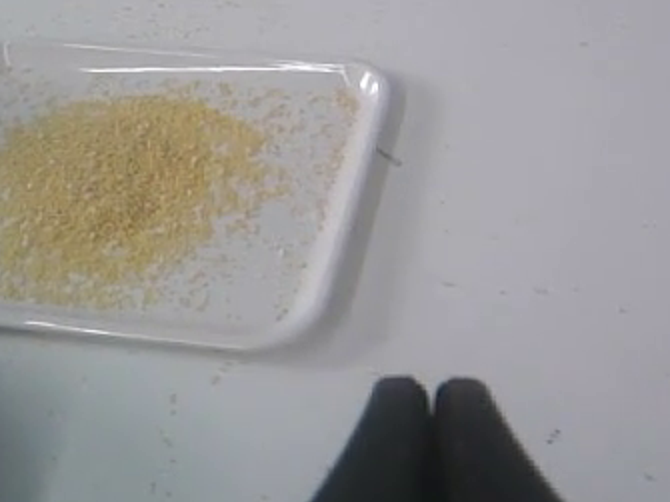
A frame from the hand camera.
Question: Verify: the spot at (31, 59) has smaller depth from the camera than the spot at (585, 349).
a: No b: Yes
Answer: a: No

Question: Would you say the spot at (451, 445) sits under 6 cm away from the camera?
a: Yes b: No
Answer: b: No

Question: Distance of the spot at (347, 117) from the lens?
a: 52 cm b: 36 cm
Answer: a: 52 cm

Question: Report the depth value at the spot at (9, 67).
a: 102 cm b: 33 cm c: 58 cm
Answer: c: 58 cm

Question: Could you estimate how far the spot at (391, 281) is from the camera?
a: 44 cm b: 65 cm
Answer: a: 44 cm

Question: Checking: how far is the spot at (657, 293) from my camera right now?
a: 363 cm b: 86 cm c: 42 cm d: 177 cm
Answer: c: 42 cm

